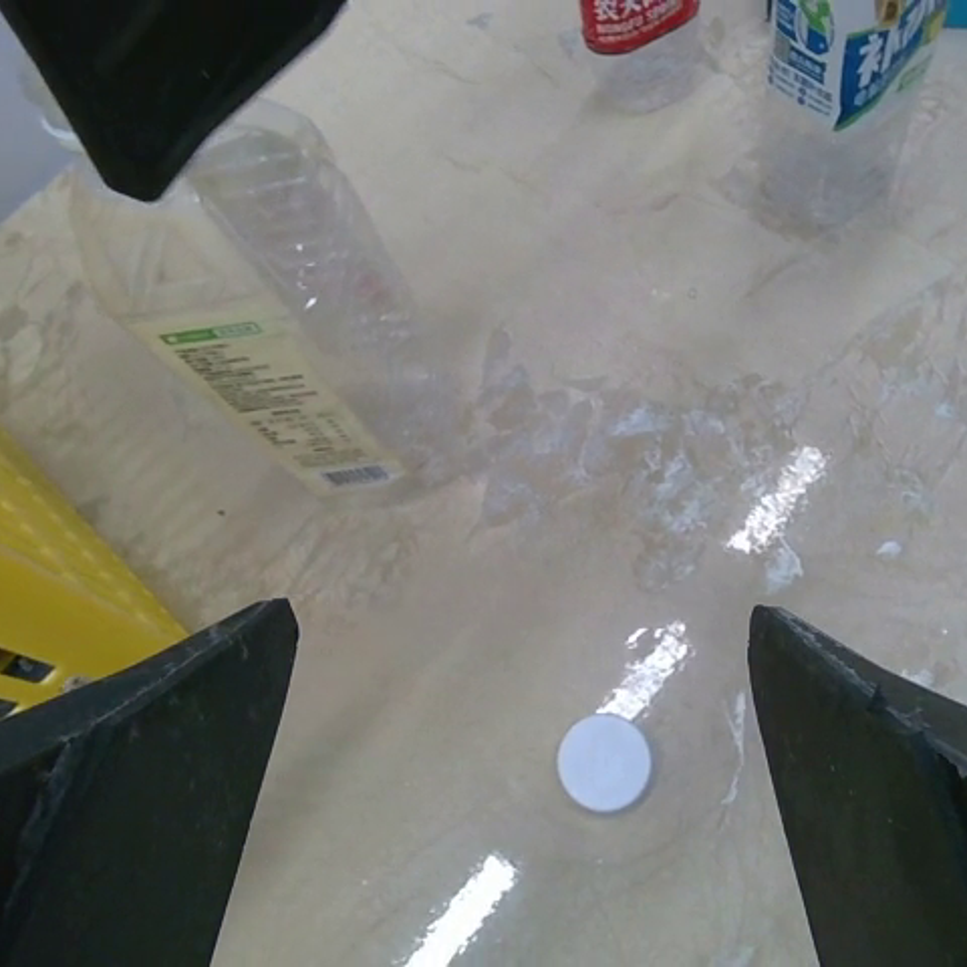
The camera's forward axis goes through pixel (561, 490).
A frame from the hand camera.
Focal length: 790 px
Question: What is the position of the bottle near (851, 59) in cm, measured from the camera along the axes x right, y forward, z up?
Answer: (12.3, 33.0, 18.3)

